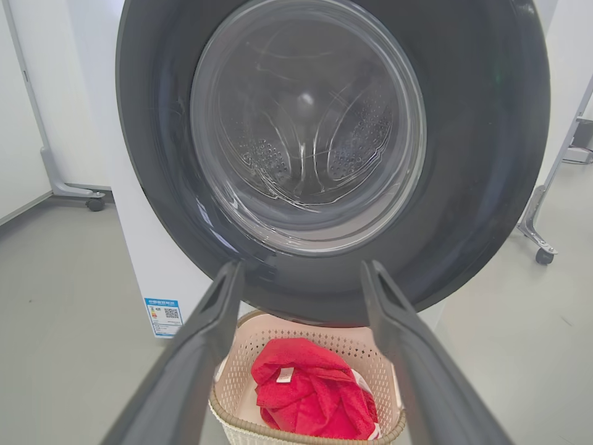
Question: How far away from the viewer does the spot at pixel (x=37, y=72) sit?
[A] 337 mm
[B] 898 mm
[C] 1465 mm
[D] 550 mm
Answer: [B]

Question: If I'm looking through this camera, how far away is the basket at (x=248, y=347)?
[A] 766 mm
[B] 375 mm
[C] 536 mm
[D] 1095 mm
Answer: [C]

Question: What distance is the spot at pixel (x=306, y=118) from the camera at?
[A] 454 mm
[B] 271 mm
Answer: [A]

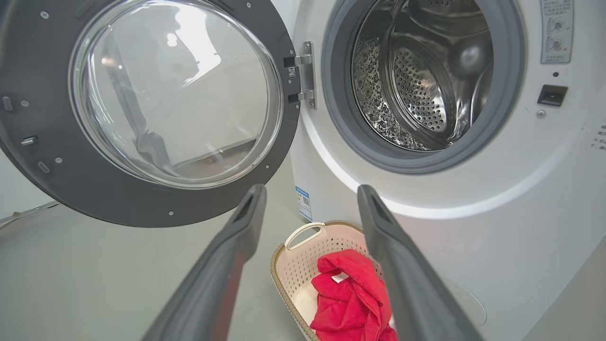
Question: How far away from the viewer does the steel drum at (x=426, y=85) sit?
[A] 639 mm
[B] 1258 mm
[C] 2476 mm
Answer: [A]

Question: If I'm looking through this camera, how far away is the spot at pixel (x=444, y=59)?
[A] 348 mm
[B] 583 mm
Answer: [B]

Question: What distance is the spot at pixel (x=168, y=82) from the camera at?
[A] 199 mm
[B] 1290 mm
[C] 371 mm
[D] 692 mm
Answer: [C]

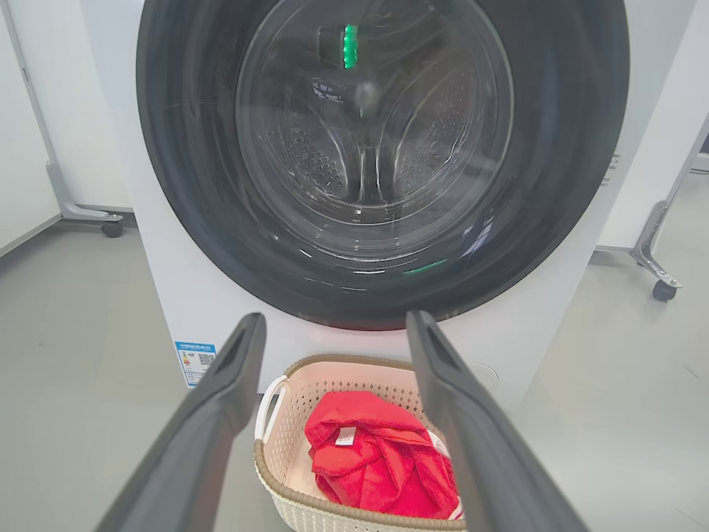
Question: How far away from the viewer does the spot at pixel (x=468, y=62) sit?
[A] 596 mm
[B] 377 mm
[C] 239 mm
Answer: [B]

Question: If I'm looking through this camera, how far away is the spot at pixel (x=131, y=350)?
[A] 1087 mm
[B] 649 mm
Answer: [B]

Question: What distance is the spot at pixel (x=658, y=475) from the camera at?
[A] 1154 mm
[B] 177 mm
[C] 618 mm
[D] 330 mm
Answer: [C]

